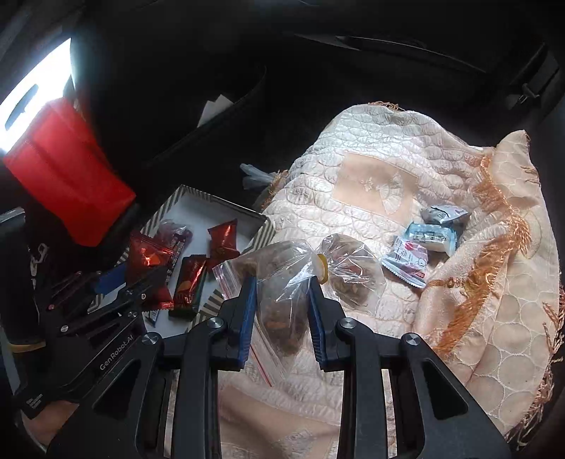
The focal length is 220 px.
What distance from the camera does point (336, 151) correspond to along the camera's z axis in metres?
0.355

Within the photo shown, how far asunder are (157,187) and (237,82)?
294 millimetres

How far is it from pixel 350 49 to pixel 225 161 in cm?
45.6

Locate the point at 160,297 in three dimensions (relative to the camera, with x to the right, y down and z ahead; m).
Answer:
(-0.112, 0.062, 0.174)

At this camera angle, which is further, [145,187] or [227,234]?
[145,187]

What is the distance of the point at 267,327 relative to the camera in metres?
0.114

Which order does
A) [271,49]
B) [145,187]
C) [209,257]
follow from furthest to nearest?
[271,49] > [145,187] > [209,257]

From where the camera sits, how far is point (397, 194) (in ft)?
1.065

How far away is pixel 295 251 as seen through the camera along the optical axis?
0.127 metres

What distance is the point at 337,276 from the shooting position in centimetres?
12.3

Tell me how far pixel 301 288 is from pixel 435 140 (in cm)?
41.8

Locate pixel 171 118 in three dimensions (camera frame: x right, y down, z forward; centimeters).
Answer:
(-20.2, -21.0, 33.0)

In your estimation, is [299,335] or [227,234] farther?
[227,234]

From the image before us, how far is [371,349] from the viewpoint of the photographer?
61mm

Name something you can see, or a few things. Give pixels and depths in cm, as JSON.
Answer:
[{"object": "light blue pack", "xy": [431, 237], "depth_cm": 24.8}, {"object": "quilted cloth", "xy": [353, 141], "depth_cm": 39.7}, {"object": "grey pack", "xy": [443, 214], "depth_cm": 25.2}]

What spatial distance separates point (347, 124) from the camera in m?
0.428

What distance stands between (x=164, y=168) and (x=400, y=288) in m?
0.441

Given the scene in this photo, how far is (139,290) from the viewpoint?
0.468ft
